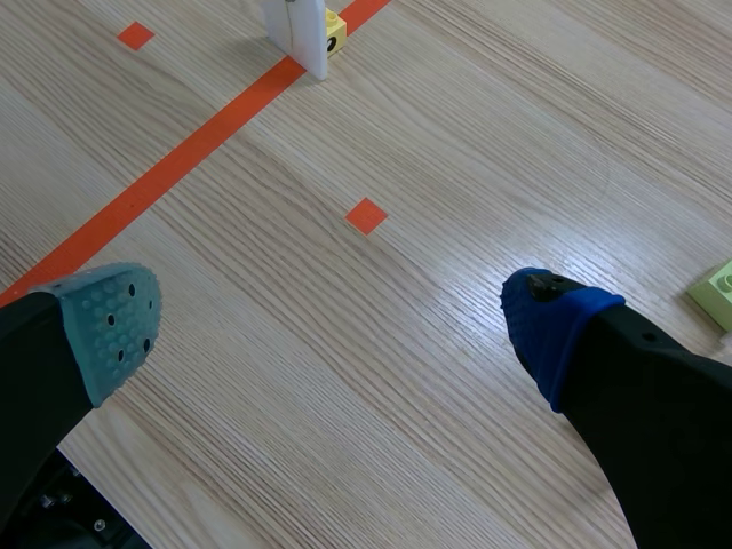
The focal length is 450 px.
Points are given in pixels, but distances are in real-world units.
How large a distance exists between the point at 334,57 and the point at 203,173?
132 mm

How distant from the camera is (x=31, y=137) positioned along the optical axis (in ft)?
0.96

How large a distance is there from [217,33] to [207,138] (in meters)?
0.09

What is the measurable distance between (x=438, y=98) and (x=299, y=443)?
0.25m

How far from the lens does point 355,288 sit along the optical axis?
0.27 meters

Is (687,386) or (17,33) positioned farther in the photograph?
(17,33)

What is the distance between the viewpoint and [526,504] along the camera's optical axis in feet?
0.78

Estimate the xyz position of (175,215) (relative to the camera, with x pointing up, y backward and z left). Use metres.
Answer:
(0.036, -0.280, 0.124)

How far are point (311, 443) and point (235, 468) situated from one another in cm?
4.2

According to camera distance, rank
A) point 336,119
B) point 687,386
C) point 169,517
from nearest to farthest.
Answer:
point 687,386, point 169,517, point 336,119

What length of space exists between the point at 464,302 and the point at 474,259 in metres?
0.03

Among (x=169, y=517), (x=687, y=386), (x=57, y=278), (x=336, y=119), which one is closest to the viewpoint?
(x=687, y=386)

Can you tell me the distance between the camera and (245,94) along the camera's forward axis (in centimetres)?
31.5

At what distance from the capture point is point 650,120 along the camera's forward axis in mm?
331

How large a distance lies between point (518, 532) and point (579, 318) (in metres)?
0.20

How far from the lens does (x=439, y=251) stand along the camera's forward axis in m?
0.28

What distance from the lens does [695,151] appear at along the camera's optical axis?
12.75 inches

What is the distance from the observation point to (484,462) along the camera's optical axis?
9.56 inches

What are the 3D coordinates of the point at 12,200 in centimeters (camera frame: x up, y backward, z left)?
(4.5, -27.5, 22.5)

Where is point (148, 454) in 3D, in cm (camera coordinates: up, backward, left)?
(-9.6, -23.3, 11.8)

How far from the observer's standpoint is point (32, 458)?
0.08m

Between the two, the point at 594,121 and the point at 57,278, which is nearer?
the point at 57,278

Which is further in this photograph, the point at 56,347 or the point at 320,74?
the point at 320,74
